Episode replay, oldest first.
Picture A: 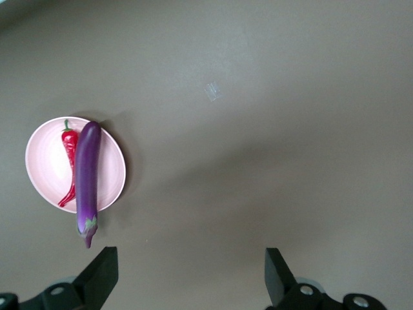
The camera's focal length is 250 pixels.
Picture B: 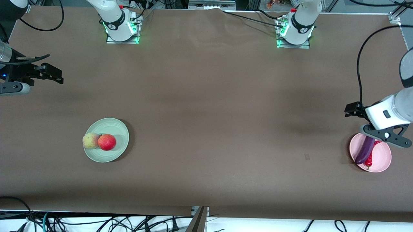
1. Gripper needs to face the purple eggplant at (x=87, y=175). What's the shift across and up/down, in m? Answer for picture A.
left: 0.211, up: 0.005
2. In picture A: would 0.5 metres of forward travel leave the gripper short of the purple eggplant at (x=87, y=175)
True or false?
false
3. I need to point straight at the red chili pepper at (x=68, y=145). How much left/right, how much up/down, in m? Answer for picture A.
left: 0.253, up: 0.058
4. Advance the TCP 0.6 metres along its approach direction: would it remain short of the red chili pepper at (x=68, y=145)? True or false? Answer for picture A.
false
